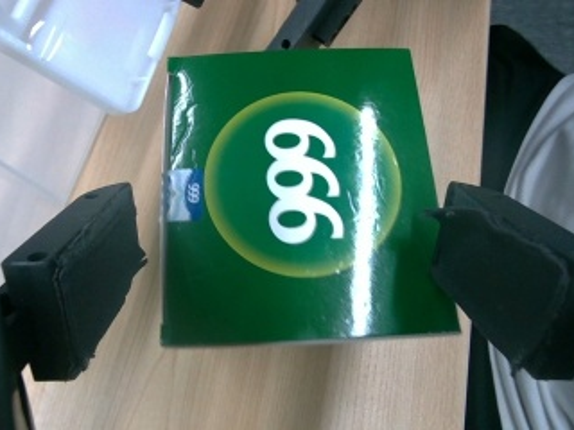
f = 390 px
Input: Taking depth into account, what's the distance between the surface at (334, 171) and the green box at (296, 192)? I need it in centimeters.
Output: 1.2
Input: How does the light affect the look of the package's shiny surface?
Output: It leaves a bright white streak of glare down the right side of the surface.
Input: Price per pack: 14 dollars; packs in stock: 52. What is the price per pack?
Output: The price per pack is 14 dollars.
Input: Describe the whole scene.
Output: A glossy green box marked 999 sits between two dark gripper fingers above a light wood-grain surface. A translucent white plastic container is at the upper left, and some grey material lies along the right edge.
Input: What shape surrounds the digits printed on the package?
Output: A yellow-green circle
